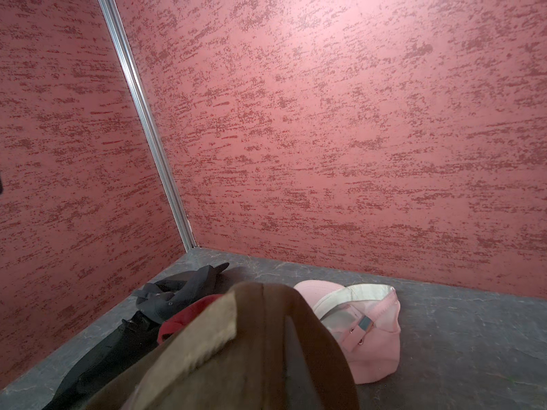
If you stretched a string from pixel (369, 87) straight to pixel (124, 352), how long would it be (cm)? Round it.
The distance is about 65 cm.
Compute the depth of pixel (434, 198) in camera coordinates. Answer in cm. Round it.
About 46 cm.
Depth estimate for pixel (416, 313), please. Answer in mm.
The camera is 472 mm from pixel (416, 313).
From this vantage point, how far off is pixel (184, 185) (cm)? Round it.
Roughly 90 cm from the viewpoint.
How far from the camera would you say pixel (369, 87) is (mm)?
Roughly 448 mm from the viewpoint.
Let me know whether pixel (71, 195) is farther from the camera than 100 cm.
no
